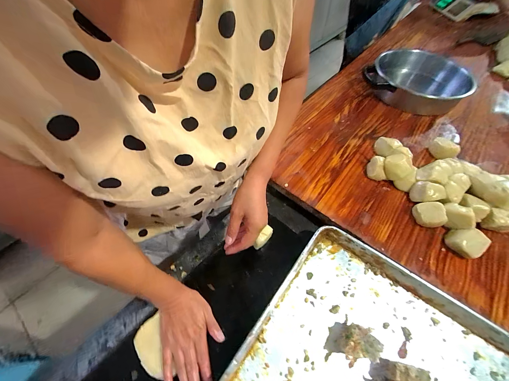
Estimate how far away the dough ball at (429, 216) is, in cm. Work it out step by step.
Edge pixels: (412, 214), (446, 214)
Physical size ~ 8.1 cm
Size in pixels = 446 - 412 = 34 px
Focal length ~ 220 px
Depth = focal length * physical size / size in pixels = 220 * 8.1 / 34 = 52.4 cm
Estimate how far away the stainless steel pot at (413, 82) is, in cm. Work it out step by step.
Edge pixels: (365, 67), (472, 94)
Physical size ~ 40.6 cm
Size in pixels = sqrt((472 - 365)**2 + (94 - 67)**2) = 110 px
Depth = focal length * physical size / size in pixels = 220 * 40.6 / 110 = 81.2 cm
